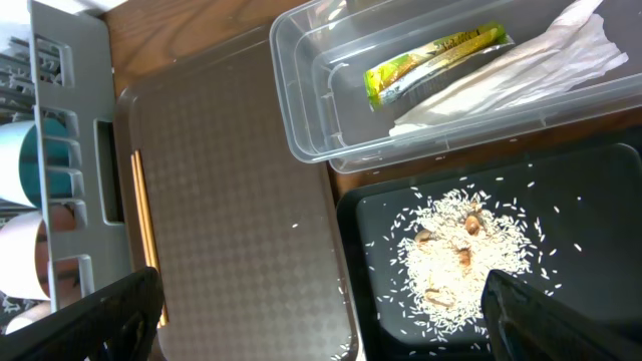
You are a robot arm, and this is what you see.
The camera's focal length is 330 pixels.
<question>Report the depth value at the spot at x=294, y=259. Round it. Tell me briefly.</question>
<answer>Estimated at 37cm.</answer>
<question>What distance separates the spot at x=471, y=105 from the camera? Round it. Answer in a sentence.</question>
<answer>I'd estimate 29cm.</answer>
<question>Depth to the spot at x=454, y=208, please. Round it. Tell me briefly.</question>
<answer>31cm from the camera.</answer>
<question>Now determine: the spot at x=620, y=21 or the spot at x=19, y=59, which is farther from the camera? Answer in a sentence.</question>
<answer>The spot at x=19, y=59, it's more distant.</answer>
<question>Report the depth value at the spot at x=414, y=16. Round it. Answer in a sentence.</question>
<answer>The spot at x=414, y=16 sits about 32cm away.</answer>
<question>Quick one: depth of the spot at x=640, y=149? Round it. Tell me briefly.</question>
<answer>About 27cm from the camera.</answer>
<question>How much distance lies between the spot at x=414, y=16 and the spot at x=294, y=259, point to point? Round it. Tell me briefly.</question>
<answer>Best guess: 29cm.</answer>
